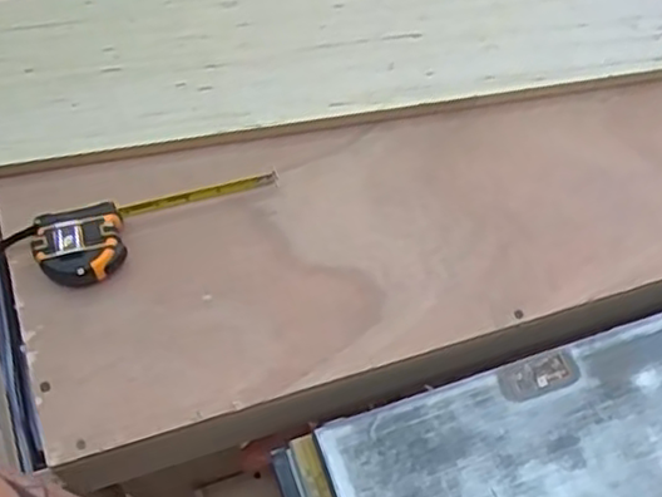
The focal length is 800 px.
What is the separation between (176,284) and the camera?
63.5cm

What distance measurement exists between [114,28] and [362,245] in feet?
0.964

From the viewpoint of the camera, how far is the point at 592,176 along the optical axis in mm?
706

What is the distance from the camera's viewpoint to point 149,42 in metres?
0.715

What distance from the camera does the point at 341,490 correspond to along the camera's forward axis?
0.579 meters

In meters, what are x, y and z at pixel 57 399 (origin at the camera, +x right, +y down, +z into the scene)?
(-0.202, 0.112, 0.594)

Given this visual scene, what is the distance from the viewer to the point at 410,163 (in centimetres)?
70.3

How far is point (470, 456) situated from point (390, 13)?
41.3cm

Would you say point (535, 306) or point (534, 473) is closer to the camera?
point (534, 473)

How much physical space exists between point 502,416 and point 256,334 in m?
0.199

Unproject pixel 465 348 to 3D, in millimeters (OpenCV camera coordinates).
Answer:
(111, 82, 657)

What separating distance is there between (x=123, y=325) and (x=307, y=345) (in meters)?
0.143

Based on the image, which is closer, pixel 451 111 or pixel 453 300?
pixel 453 300

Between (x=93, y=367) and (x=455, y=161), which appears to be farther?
(x=455, y=161)

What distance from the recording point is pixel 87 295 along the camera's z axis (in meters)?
0.628

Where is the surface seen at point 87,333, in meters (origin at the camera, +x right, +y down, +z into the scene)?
(-0.187, 0.065, 0.616)

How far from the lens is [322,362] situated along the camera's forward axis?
0.621 meters

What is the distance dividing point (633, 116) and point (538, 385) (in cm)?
27.9

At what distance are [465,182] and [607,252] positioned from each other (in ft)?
0.437

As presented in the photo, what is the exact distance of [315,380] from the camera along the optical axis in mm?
616

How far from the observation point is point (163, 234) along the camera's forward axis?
0.650m

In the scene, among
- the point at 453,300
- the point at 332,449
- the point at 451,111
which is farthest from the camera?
the point at 451,111

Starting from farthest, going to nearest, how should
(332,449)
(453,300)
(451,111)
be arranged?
1. (451,111)
2. (453,300)
3. (332,449)
